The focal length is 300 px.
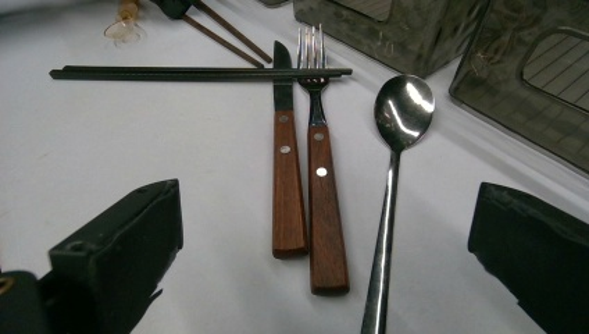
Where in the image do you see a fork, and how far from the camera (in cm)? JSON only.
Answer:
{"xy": [324, 209], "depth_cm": 14.6}

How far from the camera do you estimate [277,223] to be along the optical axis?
0.468ft

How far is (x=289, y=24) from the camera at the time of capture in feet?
0.945

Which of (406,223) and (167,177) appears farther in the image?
(167,177)

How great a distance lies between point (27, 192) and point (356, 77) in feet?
0.741

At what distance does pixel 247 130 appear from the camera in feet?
0.649

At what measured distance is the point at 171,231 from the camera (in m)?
0.077

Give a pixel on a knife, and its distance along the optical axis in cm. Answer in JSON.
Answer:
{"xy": [289, 181], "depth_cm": 15.7}

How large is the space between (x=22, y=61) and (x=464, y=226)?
0.376m

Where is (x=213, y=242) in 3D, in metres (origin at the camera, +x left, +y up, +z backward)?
(0.040, -0.037, -0.149)

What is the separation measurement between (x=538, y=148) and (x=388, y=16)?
0.126 meters

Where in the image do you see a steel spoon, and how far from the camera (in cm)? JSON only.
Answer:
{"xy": [402, 116], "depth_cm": 18.2}

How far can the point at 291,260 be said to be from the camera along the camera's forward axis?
14.0 cm

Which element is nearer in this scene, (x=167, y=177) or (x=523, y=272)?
(x=523, y=272)

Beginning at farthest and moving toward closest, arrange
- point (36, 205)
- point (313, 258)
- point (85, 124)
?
point (85, 124) > point (36, 205) > point (313, 258)

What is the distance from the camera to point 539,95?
16.0 centimetres

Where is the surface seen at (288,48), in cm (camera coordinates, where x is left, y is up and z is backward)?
(0.5, 10.2, -26.0)

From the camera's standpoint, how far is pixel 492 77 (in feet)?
0.572

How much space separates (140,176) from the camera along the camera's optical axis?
17.9 cm

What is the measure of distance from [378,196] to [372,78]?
10.5 cm
